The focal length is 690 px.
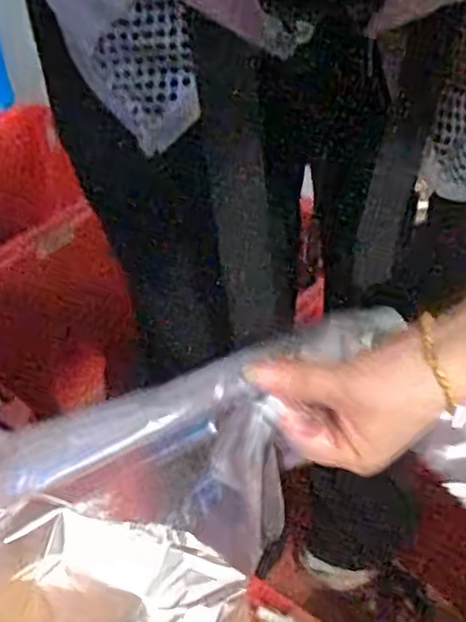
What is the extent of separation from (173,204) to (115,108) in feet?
0.22

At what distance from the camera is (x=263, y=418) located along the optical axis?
0.39 meters

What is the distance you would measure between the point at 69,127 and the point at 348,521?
0.59m

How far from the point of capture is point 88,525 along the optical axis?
0.46 meters

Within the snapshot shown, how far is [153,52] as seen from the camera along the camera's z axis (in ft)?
1.46

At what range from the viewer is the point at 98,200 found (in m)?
0.49

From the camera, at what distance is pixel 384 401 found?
0.37 m

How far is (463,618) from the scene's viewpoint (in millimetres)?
796

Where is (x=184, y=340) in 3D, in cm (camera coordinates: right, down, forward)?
(-3.3, 2.3, 47.8)

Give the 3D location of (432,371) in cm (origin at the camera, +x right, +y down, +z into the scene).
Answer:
(10.3, 3.3, 36.2)

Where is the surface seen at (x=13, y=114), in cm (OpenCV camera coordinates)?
(-43.0, -36.6, 146.4)

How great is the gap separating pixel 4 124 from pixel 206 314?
112.0 centimetres

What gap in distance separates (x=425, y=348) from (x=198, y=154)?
0.19 m

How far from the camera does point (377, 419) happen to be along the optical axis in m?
0.37

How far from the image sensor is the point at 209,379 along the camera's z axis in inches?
16.43

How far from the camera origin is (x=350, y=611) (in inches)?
32.20

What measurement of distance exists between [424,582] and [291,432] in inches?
21.98

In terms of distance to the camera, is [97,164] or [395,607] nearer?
[97,164]

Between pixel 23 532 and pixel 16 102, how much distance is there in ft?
3.93

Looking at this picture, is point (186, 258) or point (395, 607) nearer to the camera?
point (186, 258)
